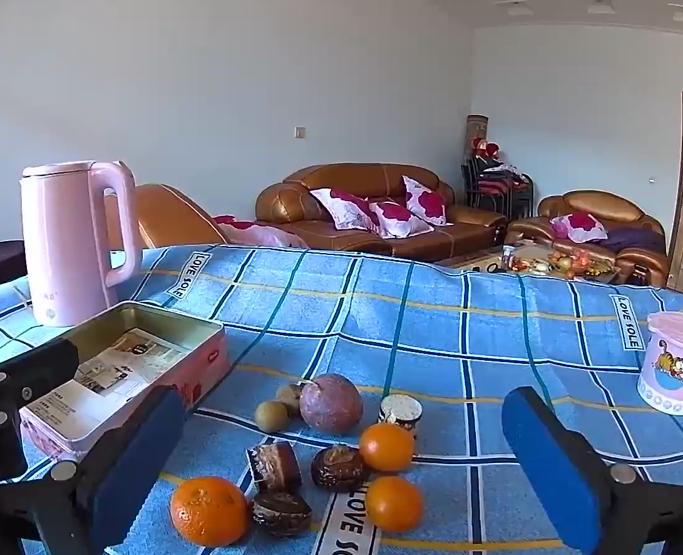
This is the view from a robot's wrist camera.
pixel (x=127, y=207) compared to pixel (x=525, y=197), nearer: Pixel (x=127, y=207).
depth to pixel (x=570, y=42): 3.16 metres.
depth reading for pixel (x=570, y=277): 1.69 metres.
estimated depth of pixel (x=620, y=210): 2.93 metres.
